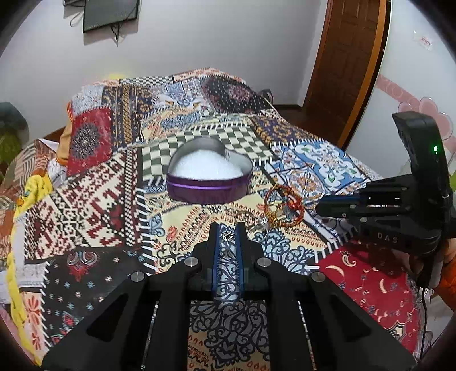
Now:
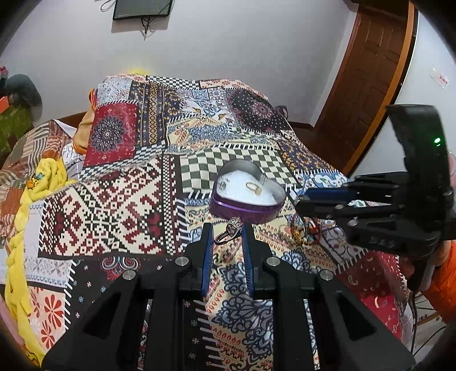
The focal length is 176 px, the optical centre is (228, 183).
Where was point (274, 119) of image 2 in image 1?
[253, 100]
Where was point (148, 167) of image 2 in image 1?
[112, 162]
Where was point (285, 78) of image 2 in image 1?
[264, 62]
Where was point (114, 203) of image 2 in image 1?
[81, 201]
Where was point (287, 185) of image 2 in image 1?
[261, 159]
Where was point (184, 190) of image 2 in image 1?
[144, 178]
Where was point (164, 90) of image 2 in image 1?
[137, 89]
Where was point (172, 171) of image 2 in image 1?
[134, 162]
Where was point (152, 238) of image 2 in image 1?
[113, 231]
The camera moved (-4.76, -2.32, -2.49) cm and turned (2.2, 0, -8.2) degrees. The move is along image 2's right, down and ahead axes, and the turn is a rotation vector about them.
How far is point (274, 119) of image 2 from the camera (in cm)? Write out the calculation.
Match in image 1: (253, 100)
Lens distortion: too large to triangulate
Estimated depth ≈ 67.4 cm
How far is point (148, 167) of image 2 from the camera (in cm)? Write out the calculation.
Match in image 1: (112, 162)
Lens distortion: too large to triangulate
Estimated depth ≈ 24.7 cm
